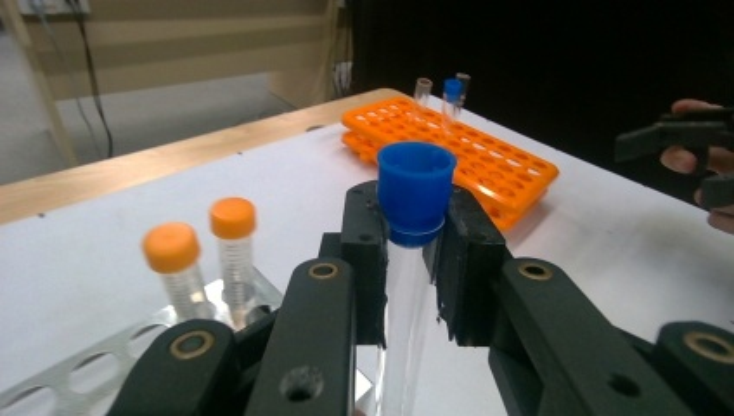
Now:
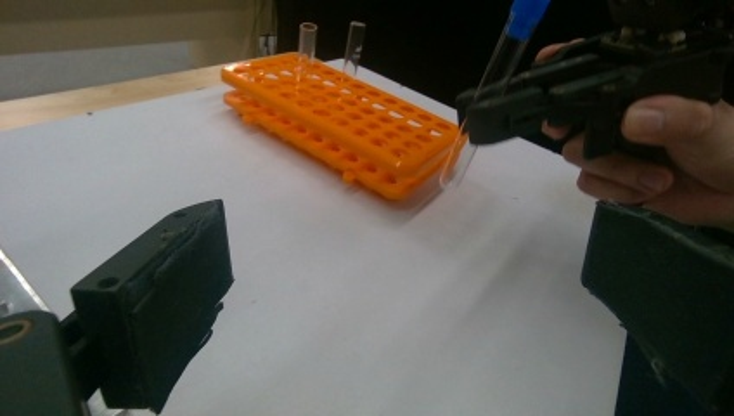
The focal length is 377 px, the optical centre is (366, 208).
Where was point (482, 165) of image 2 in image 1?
[573, 200]
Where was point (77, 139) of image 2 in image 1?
[236, 175]
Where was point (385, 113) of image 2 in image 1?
[486, 153]
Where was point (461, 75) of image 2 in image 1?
[534, 101]
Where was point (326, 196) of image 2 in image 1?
hidden
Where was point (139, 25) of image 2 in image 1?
[231, 59]
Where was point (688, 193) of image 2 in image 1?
out of view
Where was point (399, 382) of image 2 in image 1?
hidden
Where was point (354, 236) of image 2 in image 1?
hidden
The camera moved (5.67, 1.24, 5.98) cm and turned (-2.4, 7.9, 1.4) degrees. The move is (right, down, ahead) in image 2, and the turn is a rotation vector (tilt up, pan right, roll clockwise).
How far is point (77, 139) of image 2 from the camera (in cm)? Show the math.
Match in image 1: (236, 175)
Lens distortion: small
Corrected for the turn = (236, 175) rotated by (2.4, -7.9, -1.4) degrees = (173, 161)
Shift in x = 173 − 77 = 96 px
Pixels from centre = 173 − 366 = -193 px
Depth = (focal length × move right − pixels from centre × move ahead) / shift = (377 × 5.67 − (-193) × 5.98) / 96 = (2137.59 − (-1154.14)) / 96 = 3291.73 / 96 = 34.3 cm
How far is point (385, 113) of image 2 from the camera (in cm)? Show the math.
Match in image 1: (486, 153)
Lens distortion: small
Corrected for the turn = (486, 153) rotated by (2.4, -7.9, -1.4) degrees = (430, 137)
Shift in x = 430 − 385 = 45 px
Pixels from centre = 430 − 366 = 64 px
Depth = (focal length × move right − pixels from centre × move ahead) / shift = (377 × 5.67 − 64 × 5.98) / 45 = (2137.59 − 382.72) / 45 = 1754.87 / 45 = 39.0 cm
